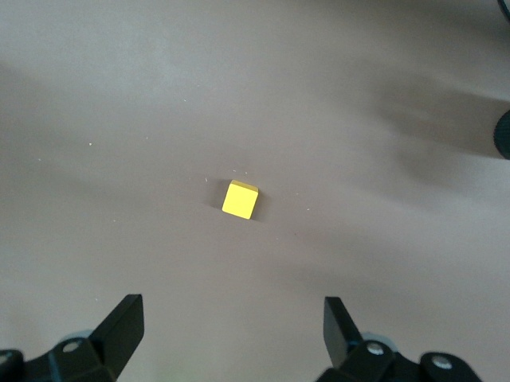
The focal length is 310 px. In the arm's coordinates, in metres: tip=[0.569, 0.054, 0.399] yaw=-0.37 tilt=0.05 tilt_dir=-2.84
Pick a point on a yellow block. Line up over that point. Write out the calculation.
Yellow block: pixel (241, 194)
Going straight down, the gripper lands at: (256, 196)
Offset right in the image ≈ -0.025 m
Offset up in the image ≈ 0.004 m
Image right, in the arm's axes = (cos(yaw), sin(yaw)) = (cos(-0.37), sin(-0.37)) = (0.932, -0.362)
Image up, in the arm's axes = (-sin(yaw), cos(yaw)) = (0.362, 0.932)
Move = offset right · image right + offset up · image up = -0.025 · (0.932, -0.362) + 0.004 · (0.362, 0.932) = (-0.022, 0.013) m
Target = tip + move = (0.569, 0.054) + (-0.022, 0.013) = (0.547, 0.067) m
Length of the move = √((-0.022)² + 0.013²) = 0.026 m
Already lined up (within 0.02 m)? 0.026 ≥ 0.02, so no
